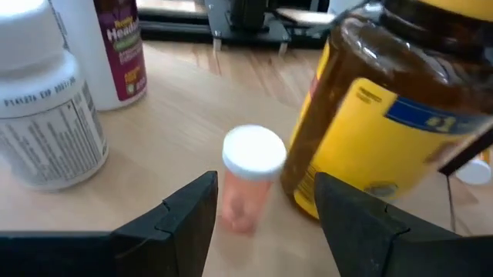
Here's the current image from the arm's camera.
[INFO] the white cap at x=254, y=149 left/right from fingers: Left by 7mm
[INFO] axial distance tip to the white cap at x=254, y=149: 5mm
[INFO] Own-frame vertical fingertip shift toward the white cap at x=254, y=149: Up
